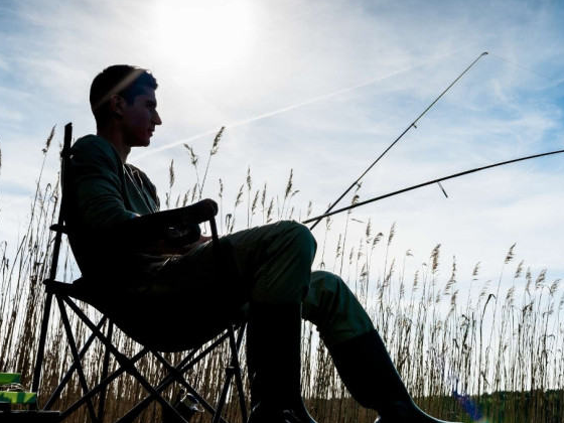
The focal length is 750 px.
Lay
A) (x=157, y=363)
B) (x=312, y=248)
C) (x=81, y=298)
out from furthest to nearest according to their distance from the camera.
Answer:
(x=157, y=363)
(x=81, y=298)
(x=312, y=248)

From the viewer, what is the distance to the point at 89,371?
14.4ft

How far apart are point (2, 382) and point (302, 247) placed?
0.92m

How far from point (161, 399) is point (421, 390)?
267 centimetres

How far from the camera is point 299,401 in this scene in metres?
1.90

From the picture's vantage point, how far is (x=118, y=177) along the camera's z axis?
229cm

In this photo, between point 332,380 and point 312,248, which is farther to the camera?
point 332,380

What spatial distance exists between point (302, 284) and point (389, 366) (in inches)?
16.7

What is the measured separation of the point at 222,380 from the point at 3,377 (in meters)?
1.91

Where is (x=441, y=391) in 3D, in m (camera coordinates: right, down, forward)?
(0.99, 1.11, 4.53)

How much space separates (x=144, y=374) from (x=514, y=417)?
2.16m

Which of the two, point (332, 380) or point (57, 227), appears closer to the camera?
point (57, 227)

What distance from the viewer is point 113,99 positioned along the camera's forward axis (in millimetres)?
2429

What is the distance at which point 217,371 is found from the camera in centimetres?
393

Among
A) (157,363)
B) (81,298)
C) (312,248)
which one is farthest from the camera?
(157,363)

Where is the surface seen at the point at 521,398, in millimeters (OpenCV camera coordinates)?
(1450, 1135, 4409)

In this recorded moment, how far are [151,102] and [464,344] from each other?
2923 mm

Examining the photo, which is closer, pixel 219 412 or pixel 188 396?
pixel 219 412

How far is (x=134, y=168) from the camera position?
8.49 feet

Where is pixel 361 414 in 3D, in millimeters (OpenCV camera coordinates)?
(457, 1174, 4279)

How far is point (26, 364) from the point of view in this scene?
3.85m

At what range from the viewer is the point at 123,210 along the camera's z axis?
207 cm

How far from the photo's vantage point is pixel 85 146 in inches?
89.1
